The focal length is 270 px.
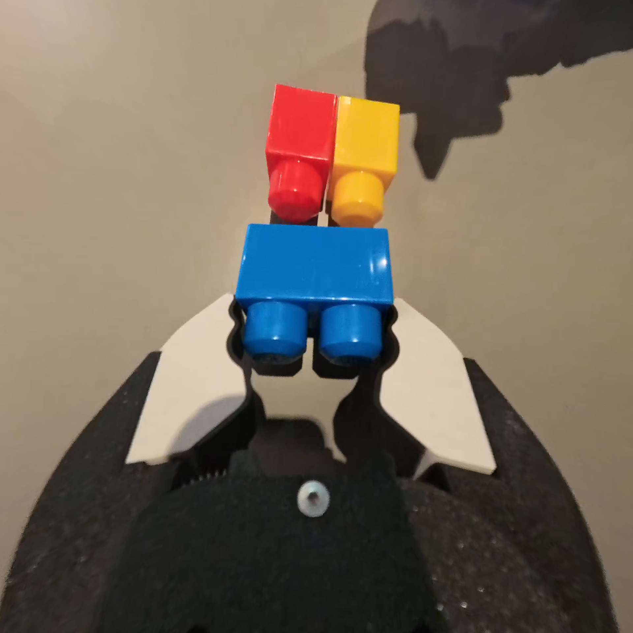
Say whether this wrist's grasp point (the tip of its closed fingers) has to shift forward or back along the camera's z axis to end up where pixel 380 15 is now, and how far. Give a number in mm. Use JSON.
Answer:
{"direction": "forward", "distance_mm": 37}

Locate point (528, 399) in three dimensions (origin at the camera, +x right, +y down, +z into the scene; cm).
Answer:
(12.0, 4.7, 15.1)

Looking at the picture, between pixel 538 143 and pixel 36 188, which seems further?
pixel 538 143

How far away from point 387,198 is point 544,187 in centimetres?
10.6

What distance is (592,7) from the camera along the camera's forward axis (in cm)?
19.9

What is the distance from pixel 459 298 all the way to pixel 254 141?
15.3 cm

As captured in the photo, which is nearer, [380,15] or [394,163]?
[394,163]

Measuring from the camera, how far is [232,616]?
0.037 metres

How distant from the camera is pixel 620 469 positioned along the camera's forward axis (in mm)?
149

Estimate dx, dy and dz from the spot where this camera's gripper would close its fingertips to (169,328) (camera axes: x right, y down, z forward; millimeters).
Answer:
(-76, 16, -5)

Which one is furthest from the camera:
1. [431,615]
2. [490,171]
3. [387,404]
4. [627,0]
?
[627,0]

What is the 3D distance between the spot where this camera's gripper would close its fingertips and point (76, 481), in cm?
11.0

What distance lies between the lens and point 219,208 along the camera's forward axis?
5.95 inches

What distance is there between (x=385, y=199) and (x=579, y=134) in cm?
14.9

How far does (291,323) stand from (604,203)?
0.225 m

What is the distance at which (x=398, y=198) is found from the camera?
0.162 m

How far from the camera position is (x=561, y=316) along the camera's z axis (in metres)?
0.160

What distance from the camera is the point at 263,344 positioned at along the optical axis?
103 millimetres

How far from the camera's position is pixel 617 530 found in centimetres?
14.4

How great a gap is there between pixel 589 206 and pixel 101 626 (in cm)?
27.4

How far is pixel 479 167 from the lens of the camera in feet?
0.559

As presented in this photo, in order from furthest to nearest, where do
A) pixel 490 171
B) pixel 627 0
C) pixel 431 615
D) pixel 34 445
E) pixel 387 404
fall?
pixel 627 0 → pixel 490 171 → pixel 34 445 → pixel 387 404 → pixel 431 615

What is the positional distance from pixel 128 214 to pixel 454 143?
7.93 inches

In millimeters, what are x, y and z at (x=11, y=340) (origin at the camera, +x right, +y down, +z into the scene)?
(-151, 12, 131)

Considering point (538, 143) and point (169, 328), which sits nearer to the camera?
point (169, 328)

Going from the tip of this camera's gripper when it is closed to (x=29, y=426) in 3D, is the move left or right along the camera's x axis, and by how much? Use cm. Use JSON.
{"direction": "left", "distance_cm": 13.5}

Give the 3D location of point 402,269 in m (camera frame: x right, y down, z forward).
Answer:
(0.051, -0.028, 0.156)
